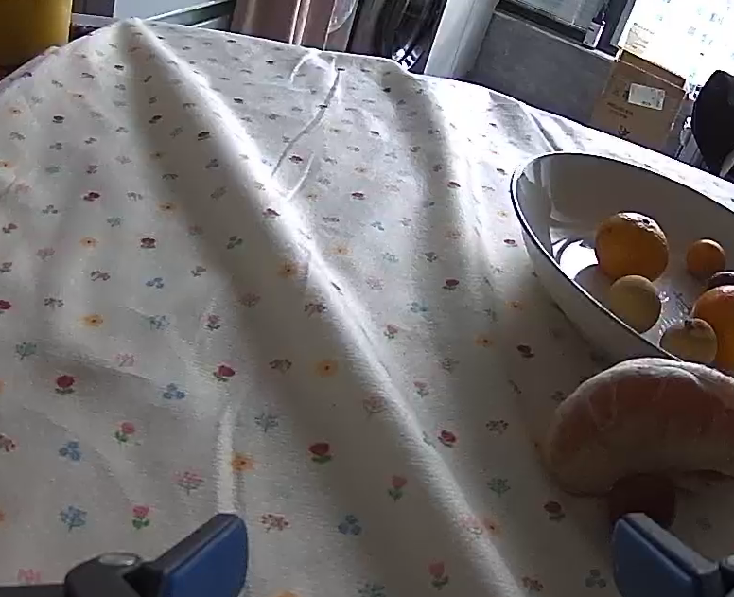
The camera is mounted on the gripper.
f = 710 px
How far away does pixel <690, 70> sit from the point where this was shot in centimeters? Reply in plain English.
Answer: Estimated at 262.0 cm.
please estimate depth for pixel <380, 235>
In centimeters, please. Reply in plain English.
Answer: Around 34.2 cm.
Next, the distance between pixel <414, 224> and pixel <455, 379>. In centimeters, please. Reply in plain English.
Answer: approx 11.1 cm
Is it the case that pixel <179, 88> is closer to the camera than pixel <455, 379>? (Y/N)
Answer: N
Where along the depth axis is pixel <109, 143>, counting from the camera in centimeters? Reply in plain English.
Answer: Its depth is about 35.3 cm.
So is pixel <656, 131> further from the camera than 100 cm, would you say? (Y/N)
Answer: Y
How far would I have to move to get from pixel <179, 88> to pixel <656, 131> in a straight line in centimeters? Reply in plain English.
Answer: ~234.6 cm
